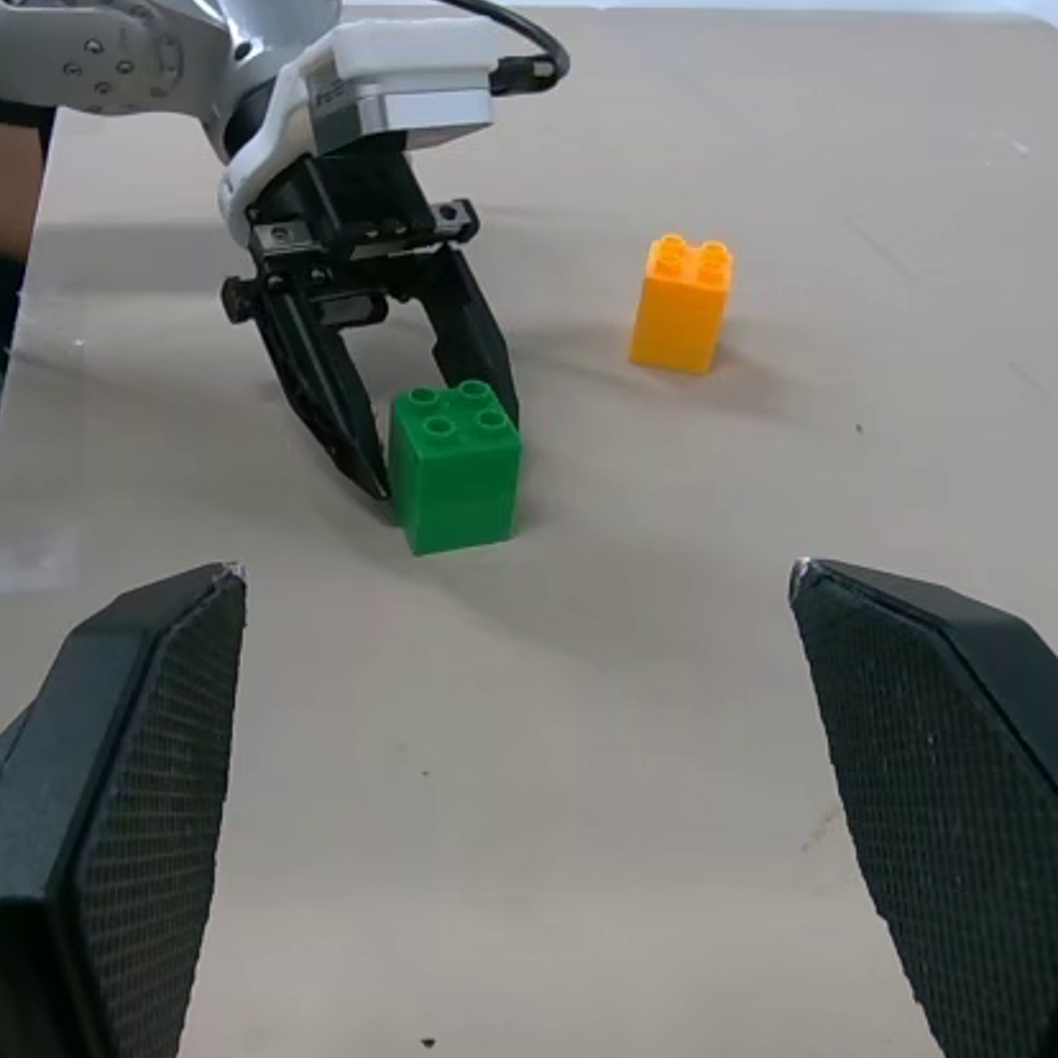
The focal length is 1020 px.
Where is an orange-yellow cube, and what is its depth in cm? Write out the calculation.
Location: (683, 305)
Opposite edges: (670, 369), (695, 244)
Size in the image = √((695 - 670)² + (369 - 244)²) = 127 px
True size ≈ 4.7 cm
Distance = focal length · true size / size in the image = 1020 · 4.7 / 127 = 37.7 cm
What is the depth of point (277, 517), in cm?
30.2
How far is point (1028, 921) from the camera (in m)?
0.066
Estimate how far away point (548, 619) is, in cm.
27.5
